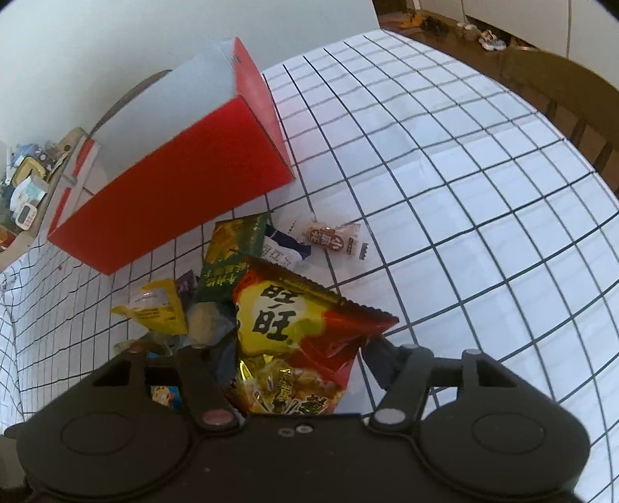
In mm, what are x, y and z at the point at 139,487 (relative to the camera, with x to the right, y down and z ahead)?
(-28, 39, 30)

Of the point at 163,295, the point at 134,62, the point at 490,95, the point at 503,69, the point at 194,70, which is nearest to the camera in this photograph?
the point at 163,295

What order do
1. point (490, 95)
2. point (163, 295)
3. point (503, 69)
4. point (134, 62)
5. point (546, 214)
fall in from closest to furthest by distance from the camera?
point (546, 214), point (163, 295), point (490, 95), point (134, 62), point (503, 69)

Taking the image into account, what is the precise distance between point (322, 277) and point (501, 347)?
0.14m

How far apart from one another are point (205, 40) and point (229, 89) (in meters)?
0.77

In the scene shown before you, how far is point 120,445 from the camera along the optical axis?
39mm

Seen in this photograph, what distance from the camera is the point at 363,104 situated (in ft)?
1.00

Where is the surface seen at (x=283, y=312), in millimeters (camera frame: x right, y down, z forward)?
(-11, 26, 124)

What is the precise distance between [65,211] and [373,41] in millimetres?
526

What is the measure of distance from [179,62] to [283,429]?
47.46 inches

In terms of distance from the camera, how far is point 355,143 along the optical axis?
27.7cm

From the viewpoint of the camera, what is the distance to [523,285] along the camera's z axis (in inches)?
6.40

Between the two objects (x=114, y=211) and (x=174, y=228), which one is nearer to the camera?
(x=114, y=211)

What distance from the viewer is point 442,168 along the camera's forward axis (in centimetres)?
22.9

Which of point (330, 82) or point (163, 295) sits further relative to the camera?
point (330, 82)

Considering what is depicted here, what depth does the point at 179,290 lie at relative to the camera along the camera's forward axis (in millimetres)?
249

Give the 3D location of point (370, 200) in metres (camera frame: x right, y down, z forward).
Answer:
(0.051, -0.043, 0.238)

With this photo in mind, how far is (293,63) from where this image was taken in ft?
1.39

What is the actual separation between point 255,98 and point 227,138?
62 mm

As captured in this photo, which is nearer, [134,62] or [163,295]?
[163,295]

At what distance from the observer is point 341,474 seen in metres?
0.04

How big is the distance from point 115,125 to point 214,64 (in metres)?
0.18

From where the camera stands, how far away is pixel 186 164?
8.75 inches
